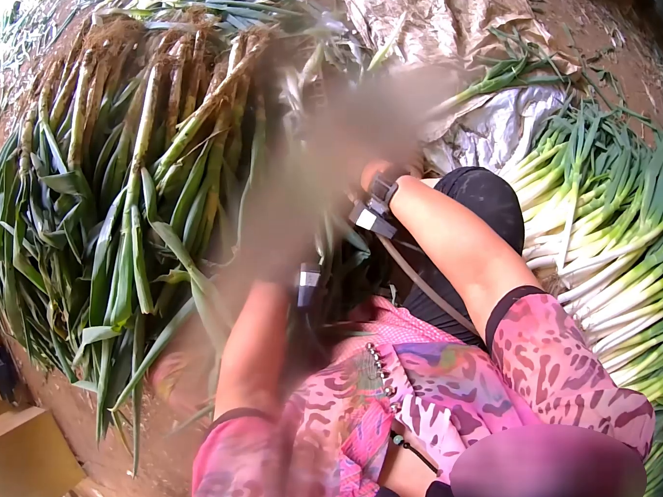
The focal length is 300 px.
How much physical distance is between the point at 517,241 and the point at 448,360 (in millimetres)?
211

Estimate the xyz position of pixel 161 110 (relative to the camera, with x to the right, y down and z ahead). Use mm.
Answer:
(-370, -312, 536)

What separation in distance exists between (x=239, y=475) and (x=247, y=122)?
0.603 metres

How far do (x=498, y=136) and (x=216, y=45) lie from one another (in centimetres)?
92.4

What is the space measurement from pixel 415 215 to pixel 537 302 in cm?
18.1

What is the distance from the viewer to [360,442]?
20.4cm

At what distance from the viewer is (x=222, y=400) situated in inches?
12.02

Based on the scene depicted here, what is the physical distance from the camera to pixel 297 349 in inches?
17.93

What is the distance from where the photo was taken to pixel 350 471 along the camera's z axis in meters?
0.169

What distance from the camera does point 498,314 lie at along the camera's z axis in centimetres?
24.5

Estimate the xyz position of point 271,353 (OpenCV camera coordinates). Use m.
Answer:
(-0.074, 0.135, 0.360)

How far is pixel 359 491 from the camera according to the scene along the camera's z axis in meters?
0.155

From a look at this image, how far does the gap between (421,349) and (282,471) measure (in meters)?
0.195

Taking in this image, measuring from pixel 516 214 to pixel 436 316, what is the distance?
197 millimetres

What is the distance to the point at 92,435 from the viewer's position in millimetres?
1023

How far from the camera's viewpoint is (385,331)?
0.475m

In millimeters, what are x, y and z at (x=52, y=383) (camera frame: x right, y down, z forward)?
(-1619, 828, 1043)

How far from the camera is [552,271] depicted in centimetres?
57.9
